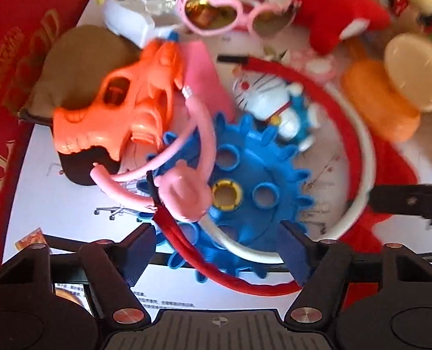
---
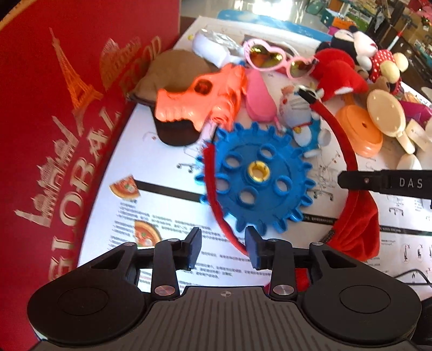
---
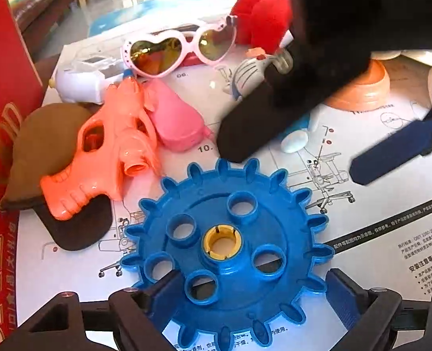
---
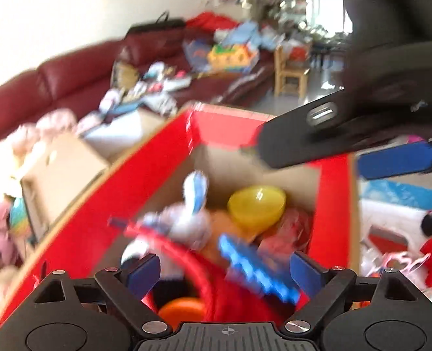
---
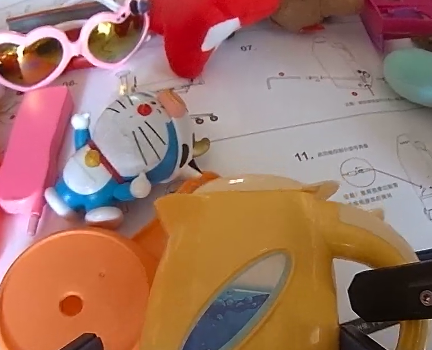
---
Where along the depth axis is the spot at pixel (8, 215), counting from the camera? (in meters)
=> 0.222 m
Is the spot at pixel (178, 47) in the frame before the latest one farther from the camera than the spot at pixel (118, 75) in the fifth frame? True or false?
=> true
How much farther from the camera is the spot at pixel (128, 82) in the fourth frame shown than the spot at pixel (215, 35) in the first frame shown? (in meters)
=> 1.184 m
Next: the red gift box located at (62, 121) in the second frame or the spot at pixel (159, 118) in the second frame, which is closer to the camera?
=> the red gift box located at (62, 121) in the second frame
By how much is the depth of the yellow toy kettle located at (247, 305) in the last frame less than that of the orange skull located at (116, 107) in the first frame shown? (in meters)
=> 0.103 m
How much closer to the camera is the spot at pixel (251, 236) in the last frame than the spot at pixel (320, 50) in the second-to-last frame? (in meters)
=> 3.766 m
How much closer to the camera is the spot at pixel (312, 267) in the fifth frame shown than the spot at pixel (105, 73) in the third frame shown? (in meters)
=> 0.123 m
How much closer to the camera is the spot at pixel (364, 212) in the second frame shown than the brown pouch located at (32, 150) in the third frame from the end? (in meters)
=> 0.048 m
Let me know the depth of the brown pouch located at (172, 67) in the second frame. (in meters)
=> 0.221 m
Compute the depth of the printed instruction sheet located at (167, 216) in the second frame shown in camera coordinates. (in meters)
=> 0.184 m
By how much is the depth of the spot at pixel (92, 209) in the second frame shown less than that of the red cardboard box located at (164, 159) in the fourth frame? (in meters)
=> 0.202 m
